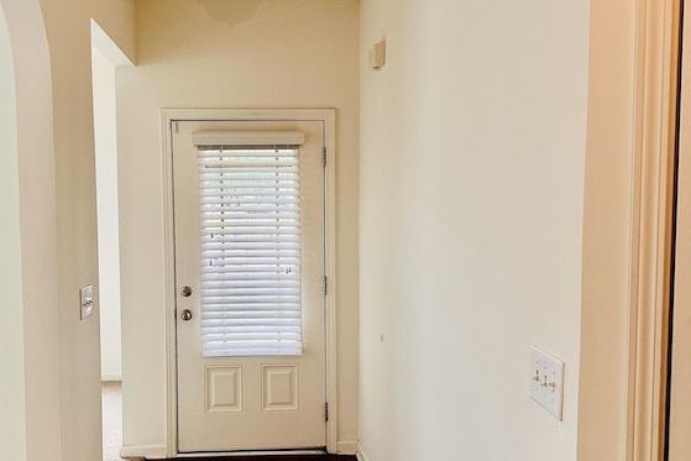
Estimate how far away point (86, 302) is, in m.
2.526
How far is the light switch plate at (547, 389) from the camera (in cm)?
131.1
